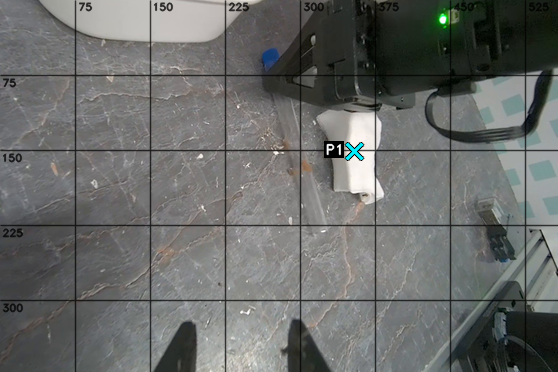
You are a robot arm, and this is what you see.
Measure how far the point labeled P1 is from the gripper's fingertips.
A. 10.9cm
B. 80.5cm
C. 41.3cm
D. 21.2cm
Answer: D.
